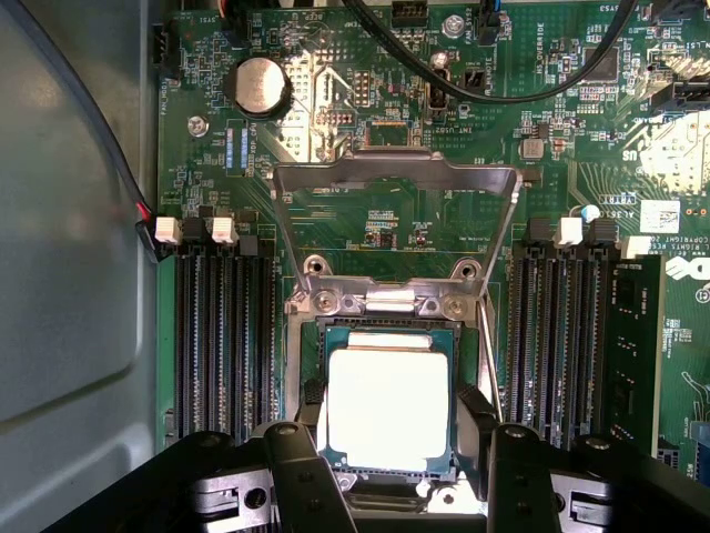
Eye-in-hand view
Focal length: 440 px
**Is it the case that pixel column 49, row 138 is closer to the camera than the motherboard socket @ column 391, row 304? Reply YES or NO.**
YES

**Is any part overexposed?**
Yes, the bright metal surface near the bottom centre is washed out to white.

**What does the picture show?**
A gripper reaches over a green server motherboard with a processor in its socket, a raised metal frame and black memory slots on both sides.

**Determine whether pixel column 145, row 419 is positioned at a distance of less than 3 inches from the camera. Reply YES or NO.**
NO

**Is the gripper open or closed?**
The gripper is open, with a gap between its black fingers.

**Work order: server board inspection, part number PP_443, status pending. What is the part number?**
The part number is PP_443.

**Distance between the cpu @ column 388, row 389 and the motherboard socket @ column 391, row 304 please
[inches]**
1.2

